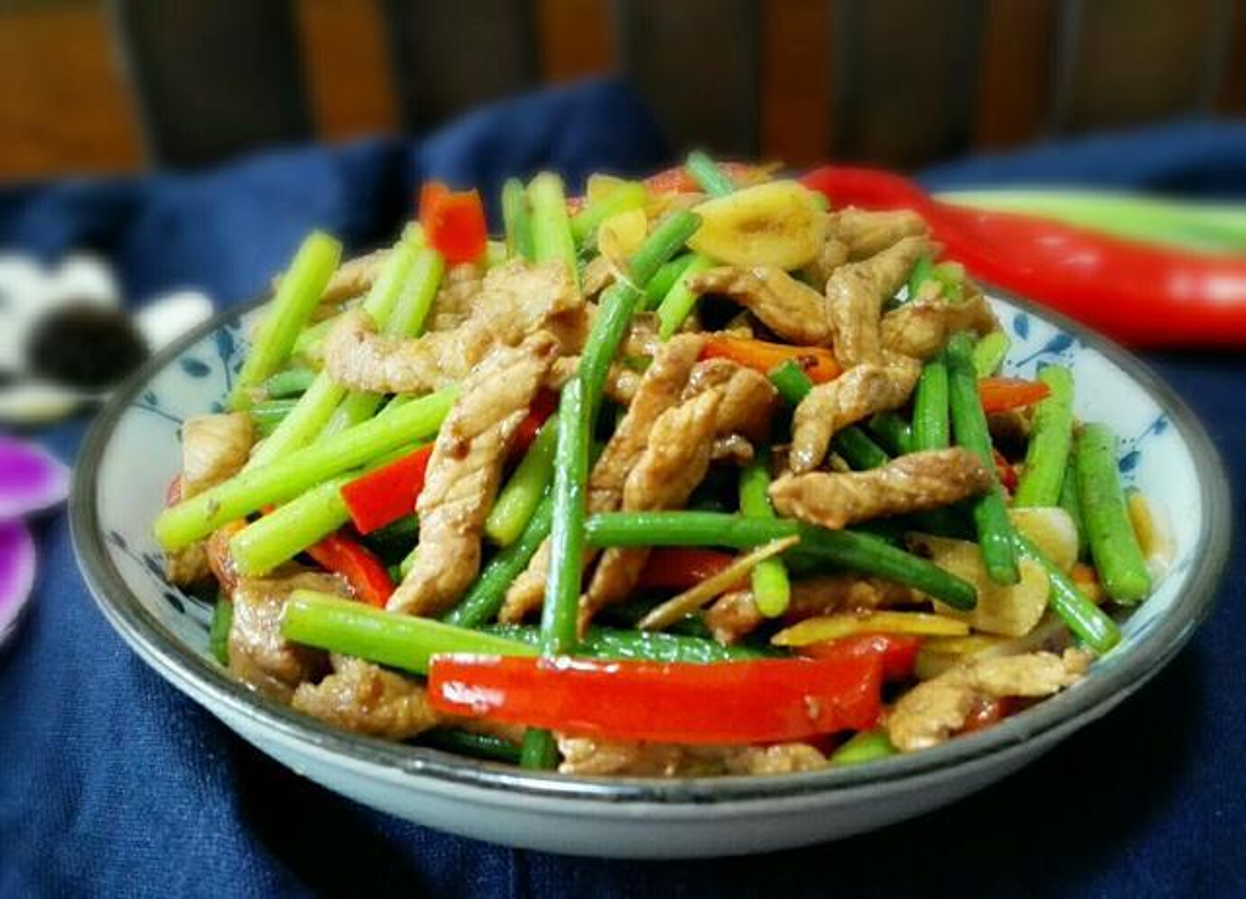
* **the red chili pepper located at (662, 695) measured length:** 8 centimetres.
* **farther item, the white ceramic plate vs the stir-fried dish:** The stir-fried dish.
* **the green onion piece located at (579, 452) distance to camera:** 37 centimetres.
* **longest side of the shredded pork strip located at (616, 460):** 6 centimetres.
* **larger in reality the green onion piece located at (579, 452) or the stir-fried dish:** The stir-fried dish.
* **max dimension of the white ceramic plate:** 18 centimetres.
